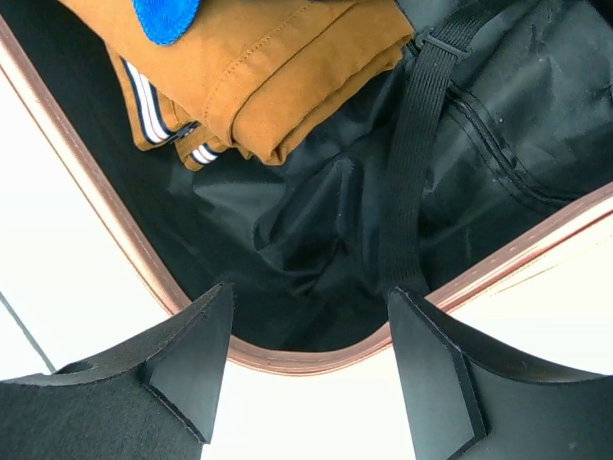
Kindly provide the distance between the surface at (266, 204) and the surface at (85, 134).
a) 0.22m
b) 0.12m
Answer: b
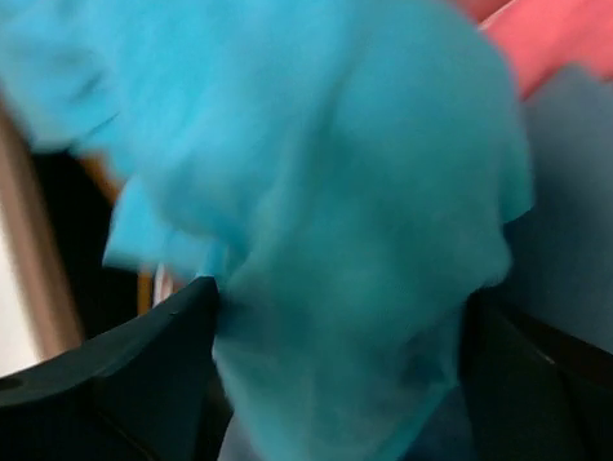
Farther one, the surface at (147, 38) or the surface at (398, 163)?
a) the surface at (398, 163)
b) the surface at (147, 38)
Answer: b
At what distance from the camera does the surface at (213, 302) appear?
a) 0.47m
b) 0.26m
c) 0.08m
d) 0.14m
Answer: d
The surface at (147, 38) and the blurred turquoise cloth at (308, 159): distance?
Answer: 0.06m.
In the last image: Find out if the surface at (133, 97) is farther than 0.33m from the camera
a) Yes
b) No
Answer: b
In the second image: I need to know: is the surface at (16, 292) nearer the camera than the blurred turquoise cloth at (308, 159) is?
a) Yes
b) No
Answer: b
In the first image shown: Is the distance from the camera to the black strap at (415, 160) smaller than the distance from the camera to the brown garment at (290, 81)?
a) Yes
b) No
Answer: b
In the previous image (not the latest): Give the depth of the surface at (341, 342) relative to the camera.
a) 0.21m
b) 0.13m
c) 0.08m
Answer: a
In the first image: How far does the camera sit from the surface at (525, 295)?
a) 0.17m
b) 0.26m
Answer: b
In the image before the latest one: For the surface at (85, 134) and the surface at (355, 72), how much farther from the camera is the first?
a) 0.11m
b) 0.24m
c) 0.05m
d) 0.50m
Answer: c
